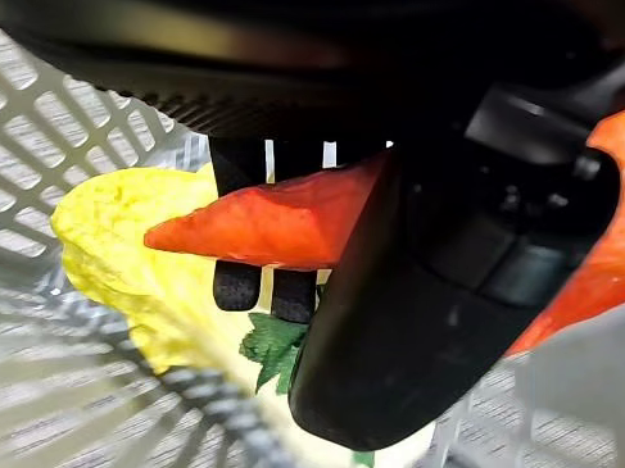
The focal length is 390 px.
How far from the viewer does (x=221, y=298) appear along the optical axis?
13.6cm

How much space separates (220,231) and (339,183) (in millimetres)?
37

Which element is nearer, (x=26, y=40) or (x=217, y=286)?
(x=26, y=40)

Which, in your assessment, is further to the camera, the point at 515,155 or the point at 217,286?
the point at 217,286

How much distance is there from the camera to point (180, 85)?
2.48 inches

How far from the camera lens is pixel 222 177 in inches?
5.12

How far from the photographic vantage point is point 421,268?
5.4 centimetres

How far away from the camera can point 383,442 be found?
7.9cm

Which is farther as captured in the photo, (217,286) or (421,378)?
(217,286)

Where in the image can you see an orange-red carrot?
(267, 219)

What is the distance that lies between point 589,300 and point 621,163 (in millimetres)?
30

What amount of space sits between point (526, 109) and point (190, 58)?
0.046 m

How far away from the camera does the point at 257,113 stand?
71mm

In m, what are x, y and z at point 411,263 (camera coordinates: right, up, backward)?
(0.014, -0.004, -0.054)

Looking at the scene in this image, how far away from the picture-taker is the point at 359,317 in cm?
6.4

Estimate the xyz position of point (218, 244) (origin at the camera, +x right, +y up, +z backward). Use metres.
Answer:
(-0.026, -0.003, -0.110)

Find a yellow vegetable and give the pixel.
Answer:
(135, 255)

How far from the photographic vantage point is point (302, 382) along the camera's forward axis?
0.081 metres
